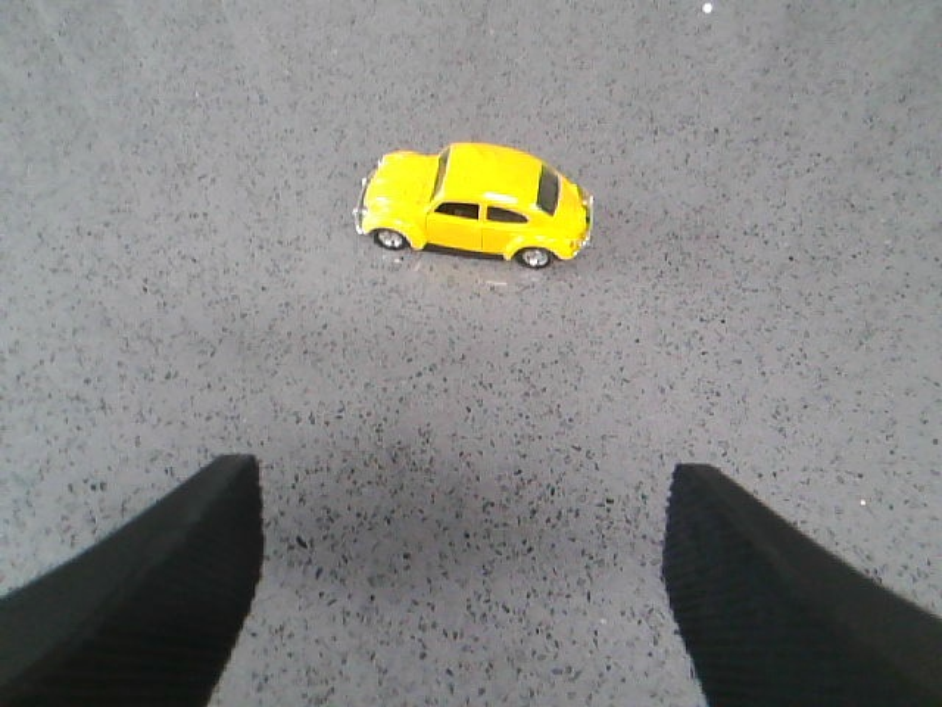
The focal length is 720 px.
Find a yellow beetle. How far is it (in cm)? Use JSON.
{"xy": [479, 198], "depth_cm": 32.1}
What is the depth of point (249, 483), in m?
0.11
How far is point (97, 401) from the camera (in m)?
0.31
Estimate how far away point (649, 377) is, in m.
0.31
